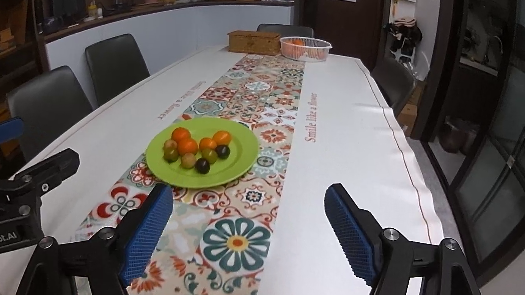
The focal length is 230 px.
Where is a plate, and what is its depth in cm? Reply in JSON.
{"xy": [227, 170], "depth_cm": 40.1}
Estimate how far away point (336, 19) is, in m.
2.204
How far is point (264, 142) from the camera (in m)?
0.497
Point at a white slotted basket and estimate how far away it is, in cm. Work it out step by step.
Position in the image: (316, 50)
Endpoints: (280, 46), (329, 52)
Size in the image = √((329 - 280)² + (52 - 46)²) = 49 px
Physical size ≈ 23.5 cm
Depth = focal length · physical size / size in the image = 230 · 23.5 / 49 = 110.3 cm
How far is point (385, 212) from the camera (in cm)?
31.9
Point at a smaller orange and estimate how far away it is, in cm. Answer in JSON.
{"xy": [187, 144], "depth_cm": 43.0}
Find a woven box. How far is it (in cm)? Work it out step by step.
Position in the image: (242, 41)
Endpoints: (228, 40), (280, 44)
Size in the image = √((280 - 228)² + (44 - 40)²) = 52 px
Physical size ≈ 26.6 cm
Depth = focal length · physical size / size in the image = 230 · 26.6 / 52 = 117.7 cm
